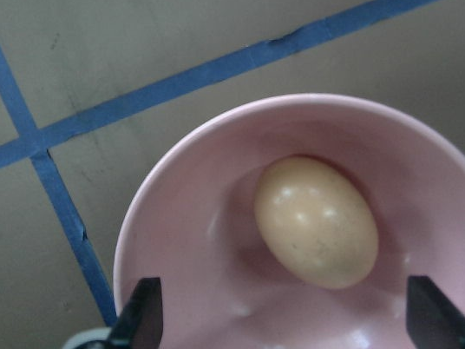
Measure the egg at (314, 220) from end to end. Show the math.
Real span ≈ 5.7 cm
Edges: (272, 164), (359, 280)
Span in the image = √((359 − 272)² + (280 − 164)²) = 145 px
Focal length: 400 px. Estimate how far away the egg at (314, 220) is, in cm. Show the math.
Depth = focal length × real span / span in the image = 400 × 5.7 / 145 = 15.7 cm
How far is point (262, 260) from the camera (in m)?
0.185
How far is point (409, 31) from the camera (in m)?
0.174
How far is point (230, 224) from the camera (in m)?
0.182
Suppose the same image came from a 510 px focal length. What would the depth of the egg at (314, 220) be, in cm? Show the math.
Depth = focal length × real span / span in the image = 510 × 5.7 / 145 = 20.0 cm
